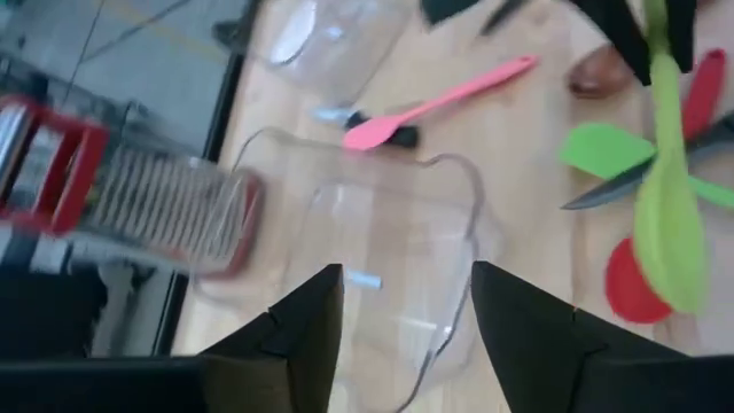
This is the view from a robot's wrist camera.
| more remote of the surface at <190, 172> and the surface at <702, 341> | The surface at <190, 172> |
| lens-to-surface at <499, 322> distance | 8.7 cm |
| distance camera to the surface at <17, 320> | 201.8 cm |
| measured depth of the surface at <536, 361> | 7.2 cm |
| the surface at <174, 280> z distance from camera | 51.7 cm |
